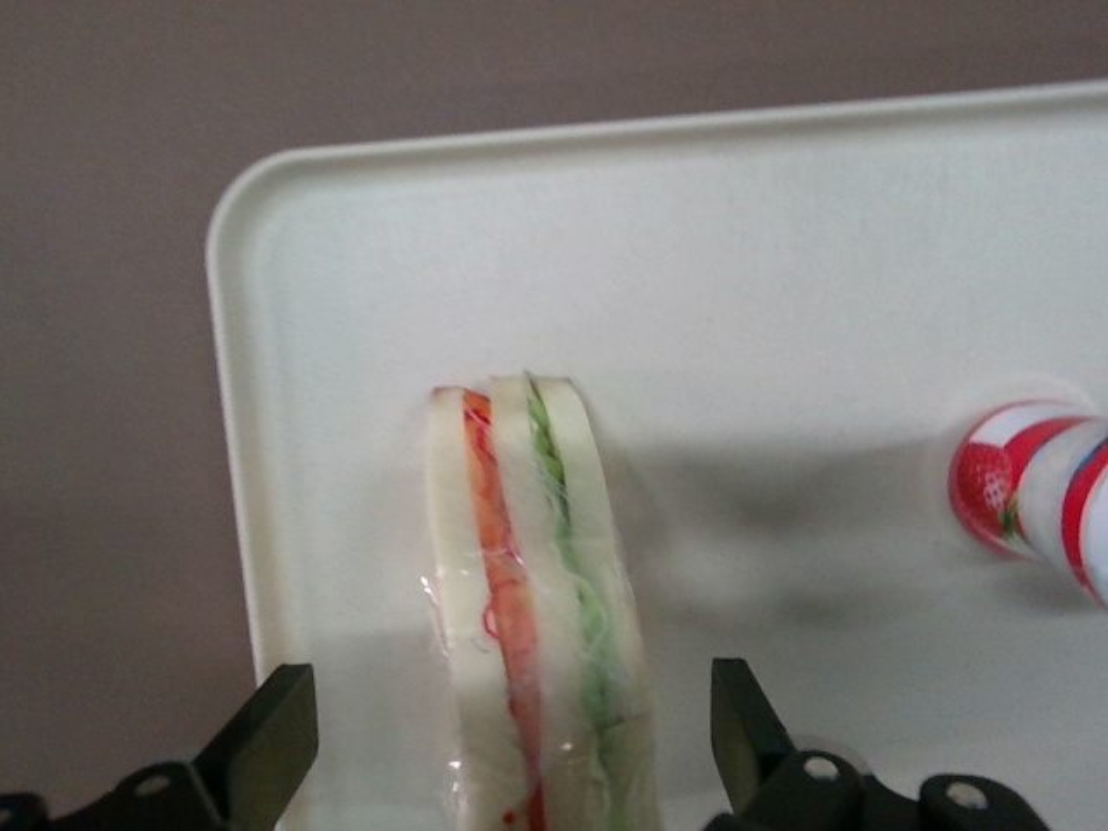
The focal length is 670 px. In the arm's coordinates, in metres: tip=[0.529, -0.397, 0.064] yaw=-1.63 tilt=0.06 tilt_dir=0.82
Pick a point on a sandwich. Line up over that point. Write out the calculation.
Sandwich: pixel (539, 665)
Where the gripper would land: (509, 640)
Error right in the image ≈ 0.008 m
Error up in the image ≈ 0.000 m
Image right, in the arm's axes = (cos(yaw), sin(yaw)) = (cos(-1.63), sin(-1.63)) = (-0.059, -0.998)
Image up, in the arm's axes = (-sin(yaw), cos(yaw)) = (0.998, -0.059)
Move = error right · image right + error up · image up = 0.008 · (-0.059, -0.998) + 0.000 · (0.998, -0.059) = (0.000, -0.008) m
New position = tip + move = (0.529, -0.397) + (0.000, -0.008) = (0.529, -0.405) m
Length of the move = √(0.000² + (-0.008)²) = 0.008 m
Lined up to begin with (within 0.02 m)? 0.008 < 0.02, so yes
